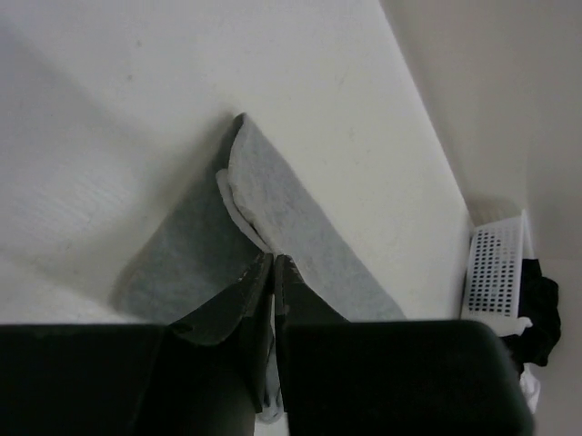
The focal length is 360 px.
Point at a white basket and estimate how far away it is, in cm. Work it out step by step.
Pixel: (500, 242)
Endpoints: (469, 261), (521, 268)
Size in pixels = √((521 - 469)² + (268 - 261)²) = 52 px
True size ≈ 10.5 cm
Depth = focal length × true size / size in pixels = 360 × 10.5 / 52 = 72.7 cm
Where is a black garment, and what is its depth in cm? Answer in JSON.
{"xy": [532, 347], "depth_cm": 67.1}
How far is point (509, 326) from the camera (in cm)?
63.7
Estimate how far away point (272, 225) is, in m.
0.304
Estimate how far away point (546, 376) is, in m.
0.770
